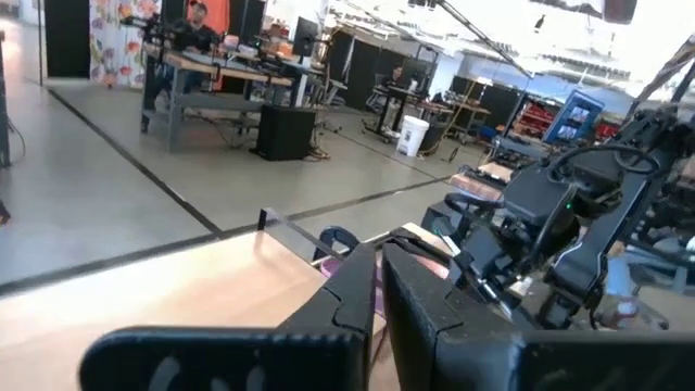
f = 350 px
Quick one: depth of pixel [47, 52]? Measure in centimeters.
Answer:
391.1 cm
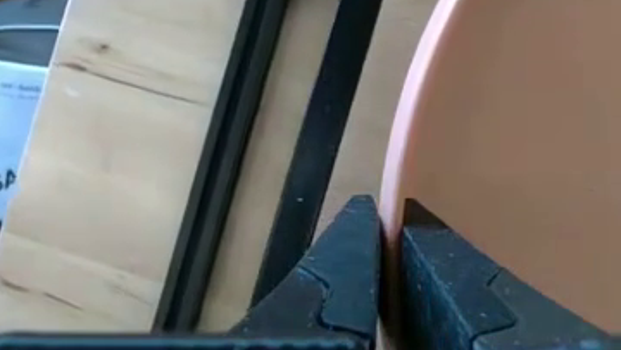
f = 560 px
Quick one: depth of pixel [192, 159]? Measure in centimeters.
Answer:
33.3 cm
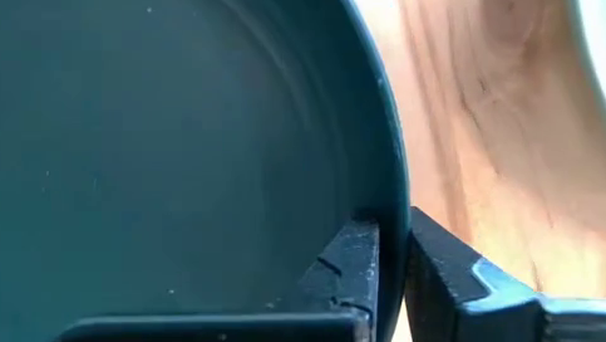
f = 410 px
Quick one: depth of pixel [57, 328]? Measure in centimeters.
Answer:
14.7 cm
